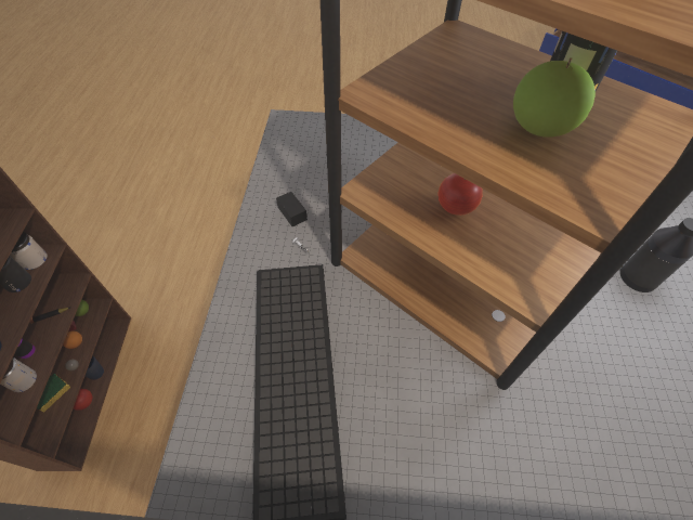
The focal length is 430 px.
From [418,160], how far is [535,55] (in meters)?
0.232

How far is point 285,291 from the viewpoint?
2.627ft

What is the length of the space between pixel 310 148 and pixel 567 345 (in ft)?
2.342

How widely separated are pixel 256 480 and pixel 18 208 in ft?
3.787

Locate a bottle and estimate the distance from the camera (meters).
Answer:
(659, 257), 0.749 meters

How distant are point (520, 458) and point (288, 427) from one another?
0.358 metres

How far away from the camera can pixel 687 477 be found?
25.04 inches

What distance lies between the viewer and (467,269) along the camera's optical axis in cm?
61.4

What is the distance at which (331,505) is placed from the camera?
59.8cm

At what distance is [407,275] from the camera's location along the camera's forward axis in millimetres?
823

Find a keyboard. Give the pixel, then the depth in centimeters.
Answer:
(295, 401), 68.5 centimeters

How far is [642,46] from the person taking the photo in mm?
300

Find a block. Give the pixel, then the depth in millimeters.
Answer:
(291, 208), 903 millimeters

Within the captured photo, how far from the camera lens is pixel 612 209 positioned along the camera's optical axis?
44.0cm

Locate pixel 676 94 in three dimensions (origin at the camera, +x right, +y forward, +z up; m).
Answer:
(1.347, 1.741, 0.675)

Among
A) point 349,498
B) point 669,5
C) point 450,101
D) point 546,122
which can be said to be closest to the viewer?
point 669,5

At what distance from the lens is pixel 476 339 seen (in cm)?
74.6

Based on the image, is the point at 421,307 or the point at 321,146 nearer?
the point at 421,307

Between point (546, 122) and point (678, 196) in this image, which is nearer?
point (678, 196)

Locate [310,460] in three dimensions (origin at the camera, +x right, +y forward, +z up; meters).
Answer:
(-0.054, 0.634, -0.299)
